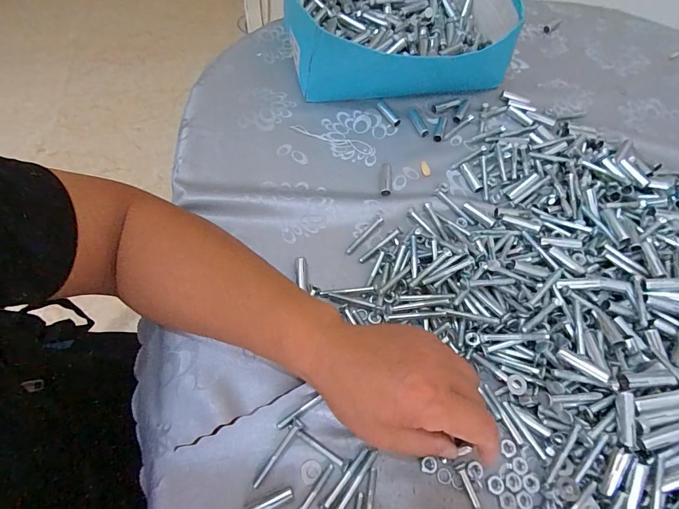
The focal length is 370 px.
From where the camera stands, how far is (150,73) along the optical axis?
5.229 ft

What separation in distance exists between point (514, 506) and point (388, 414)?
15.1 cm

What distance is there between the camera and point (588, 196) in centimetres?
41.2

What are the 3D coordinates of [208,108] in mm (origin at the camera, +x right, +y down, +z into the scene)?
(-164, -183, 467)

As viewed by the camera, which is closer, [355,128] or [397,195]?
[397,195]

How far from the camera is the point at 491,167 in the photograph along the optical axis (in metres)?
0.453

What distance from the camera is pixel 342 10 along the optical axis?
0.515m

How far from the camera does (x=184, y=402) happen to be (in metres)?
0.310

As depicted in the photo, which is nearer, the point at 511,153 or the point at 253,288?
the point at 253,288

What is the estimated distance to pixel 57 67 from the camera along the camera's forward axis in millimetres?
1573

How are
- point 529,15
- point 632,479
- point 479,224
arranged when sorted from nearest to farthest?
point 632,479, point 479,224, point 529,15

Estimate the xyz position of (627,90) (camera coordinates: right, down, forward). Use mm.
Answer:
(420, -240, 543)

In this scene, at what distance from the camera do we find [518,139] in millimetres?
475

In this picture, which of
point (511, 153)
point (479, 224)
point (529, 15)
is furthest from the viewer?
point (529, 15)

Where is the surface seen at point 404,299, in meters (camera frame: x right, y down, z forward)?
(0.062, 0.043, 0.355)

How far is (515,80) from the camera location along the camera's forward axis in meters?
0.538

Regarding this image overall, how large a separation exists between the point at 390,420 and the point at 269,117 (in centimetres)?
38.1

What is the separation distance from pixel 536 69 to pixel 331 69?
32.8cm

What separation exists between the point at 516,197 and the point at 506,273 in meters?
0.117

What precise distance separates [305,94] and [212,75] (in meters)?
0.133

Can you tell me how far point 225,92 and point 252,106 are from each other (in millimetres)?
45

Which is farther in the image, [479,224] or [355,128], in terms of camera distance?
[355,128]

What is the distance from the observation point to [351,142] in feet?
1.513
